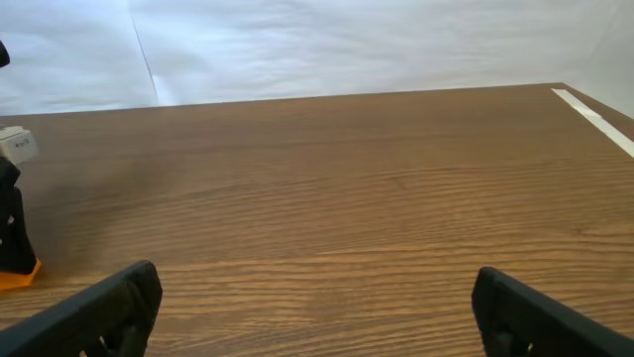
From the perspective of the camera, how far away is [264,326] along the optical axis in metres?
0.260

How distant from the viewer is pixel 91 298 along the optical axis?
0.241ft

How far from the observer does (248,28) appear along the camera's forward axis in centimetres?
54.4

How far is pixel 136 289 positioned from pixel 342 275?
23.3 centimetres

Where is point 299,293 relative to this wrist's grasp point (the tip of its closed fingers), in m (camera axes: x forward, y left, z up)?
(0.185, 0.014, -0.067)

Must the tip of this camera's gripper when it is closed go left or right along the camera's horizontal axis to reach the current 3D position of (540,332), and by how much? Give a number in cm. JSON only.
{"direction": "right", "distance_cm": 5.0}

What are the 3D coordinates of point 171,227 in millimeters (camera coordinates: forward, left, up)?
(352, 156, -50)

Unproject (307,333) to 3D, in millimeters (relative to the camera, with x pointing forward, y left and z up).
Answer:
(255, 6, -119)

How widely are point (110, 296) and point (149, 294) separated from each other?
0.051 ft

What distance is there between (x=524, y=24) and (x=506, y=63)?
0.234 ft

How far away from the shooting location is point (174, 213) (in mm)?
371

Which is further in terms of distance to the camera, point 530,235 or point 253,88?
point 253,88

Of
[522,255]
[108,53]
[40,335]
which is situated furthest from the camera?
[108,53]

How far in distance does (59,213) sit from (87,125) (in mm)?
241

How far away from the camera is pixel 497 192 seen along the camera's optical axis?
1.272ft

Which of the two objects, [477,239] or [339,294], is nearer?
[339,294]

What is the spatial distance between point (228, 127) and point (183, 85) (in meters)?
0.142

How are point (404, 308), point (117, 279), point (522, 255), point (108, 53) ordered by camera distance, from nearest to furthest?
1. point (117, 279)
2. point (404, 308)
3. point (522, 255)
4. point (108, 53)

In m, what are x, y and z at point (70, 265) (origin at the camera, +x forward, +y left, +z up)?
(0.314, 0.238, -0.081)

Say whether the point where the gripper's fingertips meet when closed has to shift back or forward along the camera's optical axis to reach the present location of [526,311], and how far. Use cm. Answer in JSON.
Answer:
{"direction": "back", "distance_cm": 2.3}

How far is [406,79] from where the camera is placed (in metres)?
0.626

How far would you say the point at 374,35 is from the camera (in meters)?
0.570

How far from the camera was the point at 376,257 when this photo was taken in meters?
0.315

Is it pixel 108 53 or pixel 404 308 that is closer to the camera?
pixel 404 308

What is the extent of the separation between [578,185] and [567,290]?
0.584 feet

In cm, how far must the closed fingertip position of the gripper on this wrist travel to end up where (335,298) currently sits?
19.4

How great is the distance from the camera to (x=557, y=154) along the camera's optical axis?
1.483 feet
